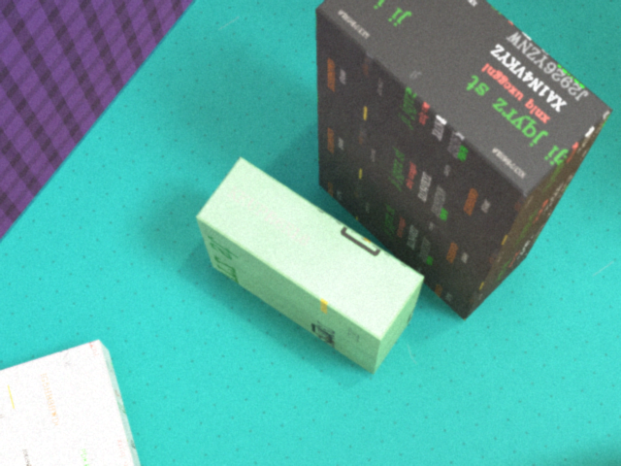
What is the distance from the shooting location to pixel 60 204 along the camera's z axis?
547mm

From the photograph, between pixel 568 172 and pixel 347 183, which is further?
pixel 347 183

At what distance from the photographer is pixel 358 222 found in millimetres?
543

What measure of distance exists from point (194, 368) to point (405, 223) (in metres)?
0.111

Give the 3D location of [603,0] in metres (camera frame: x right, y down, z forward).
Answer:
(0.132, -0.105, 0.570)

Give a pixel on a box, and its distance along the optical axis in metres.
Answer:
[446,135], 0.378 metres

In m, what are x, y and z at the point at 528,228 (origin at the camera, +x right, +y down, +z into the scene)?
(0.077, -0.002, 0.443)

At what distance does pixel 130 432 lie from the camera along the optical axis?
1.690ft

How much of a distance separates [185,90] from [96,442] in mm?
162

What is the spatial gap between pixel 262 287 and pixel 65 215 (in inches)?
3.90

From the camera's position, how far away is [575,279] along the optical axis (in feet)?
1.754

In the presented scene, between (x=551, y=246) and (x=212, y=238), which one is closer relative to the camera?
(x=212, y=238)

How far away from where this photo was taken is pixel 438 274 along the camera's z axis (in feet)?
1.659

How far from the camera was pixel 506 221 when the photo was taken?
395 mm

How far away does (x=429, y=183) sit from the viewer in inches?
16.74

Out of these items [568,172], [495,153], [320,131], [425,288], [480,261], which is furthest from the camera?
[425,288]

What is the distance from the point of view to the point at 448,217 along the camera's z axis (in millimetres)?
438

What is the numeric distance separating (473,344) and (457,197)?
12.9 cm
